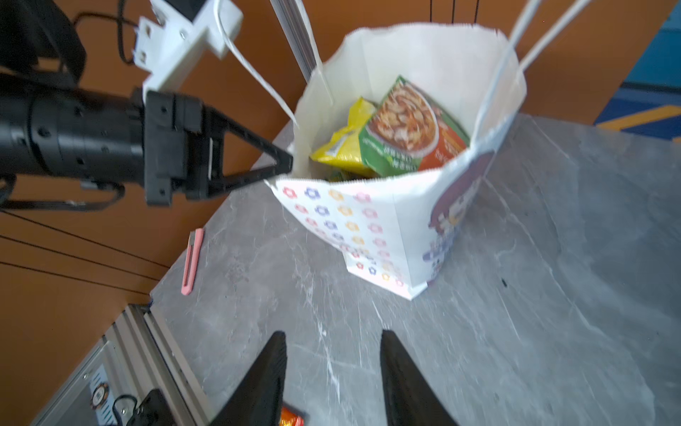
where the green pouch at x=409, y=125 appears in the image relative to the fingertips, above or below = Above.
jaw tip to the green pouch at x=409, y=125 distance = 21.1 centimeters.
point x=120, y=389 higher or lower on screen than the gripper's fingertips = Lower.
